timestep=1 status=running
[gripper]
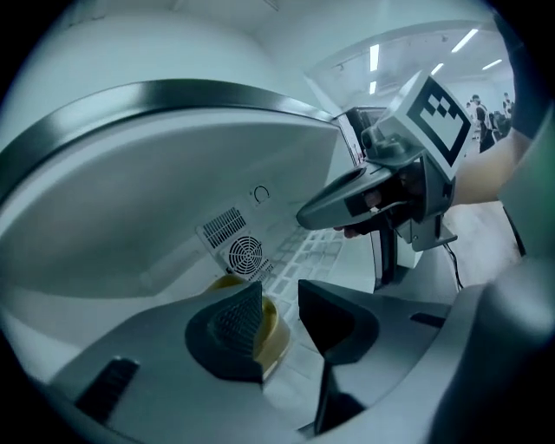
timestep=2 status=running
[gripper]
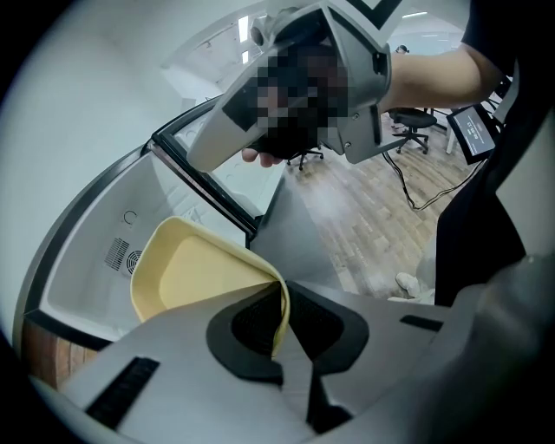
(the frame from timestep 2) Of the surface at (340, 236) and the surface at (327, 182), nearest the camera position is the surface at (340, 236).
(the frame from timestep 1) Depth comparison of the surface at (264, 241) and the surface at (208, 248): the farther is the surface at (264, 241).
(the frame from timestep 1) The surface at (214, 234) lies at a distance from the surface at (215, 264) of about 6.0 centimeters.
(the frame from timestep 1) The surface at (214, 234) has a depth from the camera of 23.6 centimeters.
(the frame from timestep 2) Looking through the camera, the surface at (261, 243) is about 51.3 centimeters away.
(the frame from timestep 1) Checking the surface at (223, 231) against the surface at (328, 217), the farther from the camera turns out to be the surface at (223, 231).
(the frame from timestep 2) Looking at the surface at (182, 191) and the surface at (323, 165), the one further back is the surface at (323, 165).
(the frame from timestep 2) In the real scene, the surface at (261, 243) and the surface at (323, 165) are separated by 183.2 centimeters, point to point.
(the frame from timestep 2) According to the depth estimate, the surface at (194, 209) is 37.8 centimeters from the camera.
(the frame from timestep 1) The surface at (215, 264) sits 22.7 centimeters from the camera.
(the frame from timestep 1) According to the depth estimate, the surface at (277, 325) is 10.7 centimeters from the camera.
